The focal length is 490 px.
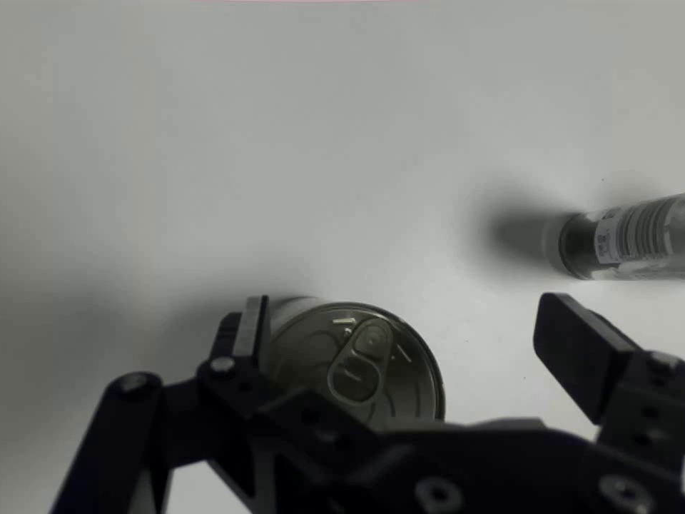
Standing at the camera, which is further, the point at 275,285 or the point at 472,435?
the point at 275,285

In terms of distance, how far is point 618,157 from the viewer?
12.95 inches

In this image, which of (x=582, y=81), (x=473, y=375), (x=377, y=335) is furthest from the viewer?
(x=582, y=81)

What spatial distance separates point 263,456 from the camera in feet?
0.306

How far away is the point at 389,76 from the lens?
0.988 ft

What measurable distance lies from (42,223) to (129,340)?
80 millimetres

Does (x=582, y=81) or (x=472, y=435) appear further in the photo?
(x=582, y=81)

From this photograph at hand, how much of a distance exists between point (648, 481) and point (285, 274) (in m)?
0.222

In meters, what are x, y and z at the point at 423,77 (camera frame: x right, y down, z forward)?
(0.049, -0.111, 0.305)

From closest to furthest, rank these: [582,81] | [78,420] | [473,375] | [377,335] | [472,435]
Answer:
[472,435] → [377,335] → [78,420] → [473,375] → [582,81]

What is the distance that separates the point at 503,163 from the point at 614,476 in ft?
0.857

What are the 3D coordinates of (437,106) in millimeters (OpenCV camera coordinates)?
(58, -93, 306)

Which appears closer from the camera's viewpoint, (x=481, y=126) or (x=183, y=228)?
(x=183, y=228)

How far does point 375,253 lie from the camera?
0.293m

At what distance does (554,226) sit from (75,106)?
0.966 feet

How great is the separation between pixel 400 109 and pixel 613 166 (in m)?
0.145

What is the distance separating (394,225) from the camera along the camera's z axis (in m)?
0.296

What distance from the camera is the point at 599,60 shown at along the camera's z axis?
330 mm

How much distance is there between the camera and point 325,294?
0.286 m

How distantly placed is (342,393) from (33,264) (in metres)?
0.190

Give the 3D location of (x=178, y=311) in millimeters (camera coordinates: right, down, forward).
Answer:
(-92, 31, 268)

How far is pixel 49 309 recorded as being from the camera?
0.255 m

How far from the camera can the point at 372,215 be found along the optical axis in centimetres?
29.4
